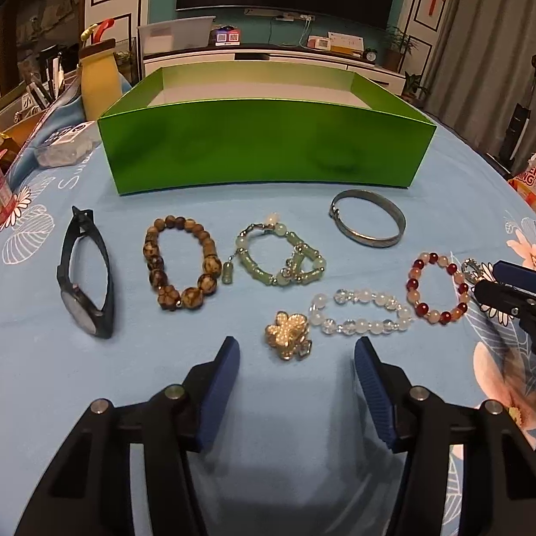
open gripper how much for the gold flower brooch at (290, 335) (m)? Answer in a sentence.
The gold flower brooch at (290, 335) is approximately 0.021 metres in width.
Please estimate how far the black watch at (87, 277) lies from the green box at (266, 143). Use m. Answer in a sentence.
The real-world distance between the black watch at (87, 277) and the green box at (266, 143) is approximately 0.158 metres.
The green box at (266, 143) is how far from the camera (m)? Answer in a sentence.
The range from the camera to the green box at (266, 143) is 0.179 metres.
